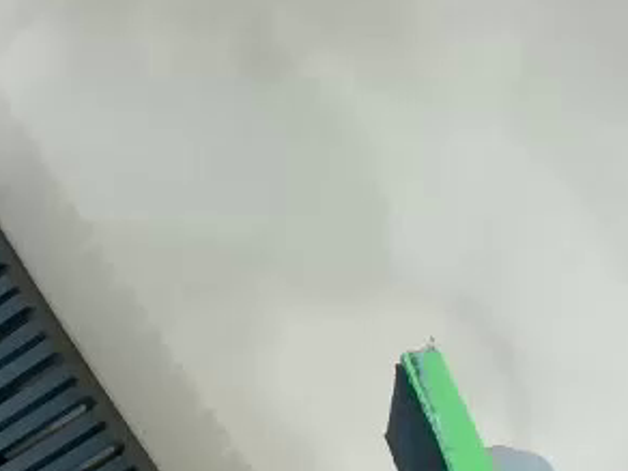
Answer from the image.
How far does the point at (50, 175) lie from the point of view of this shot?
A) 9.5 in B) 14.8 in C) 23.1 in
A)

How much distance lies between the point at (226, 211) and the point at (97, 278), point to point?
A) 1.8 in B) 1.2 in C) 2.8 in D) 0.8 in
A)

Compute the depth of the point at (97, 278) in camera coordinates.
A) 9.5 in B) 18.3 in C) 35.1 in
A)

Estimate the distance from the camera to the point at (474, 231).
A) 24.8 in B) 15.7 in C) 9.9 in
C)

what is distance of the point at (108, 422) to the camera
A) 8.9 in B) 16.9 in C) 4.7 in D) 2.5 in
A)

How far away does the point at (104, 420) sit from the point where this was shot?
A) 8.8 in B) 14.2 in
A)

